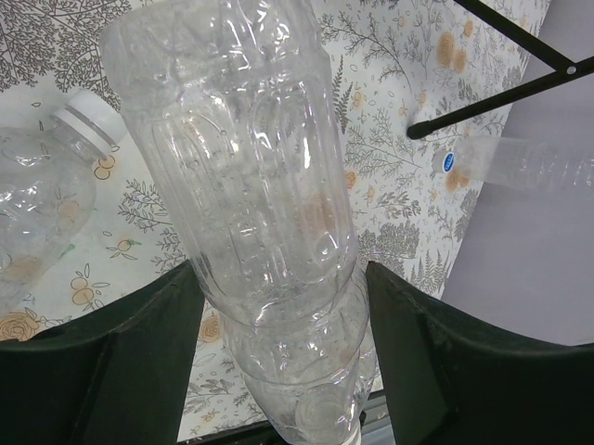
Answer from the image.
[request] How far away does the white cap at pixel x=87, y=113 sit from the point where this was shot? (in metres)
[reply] 0.174 m
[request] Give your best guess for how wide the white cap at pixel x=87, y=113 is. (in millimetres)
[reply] 20 mm
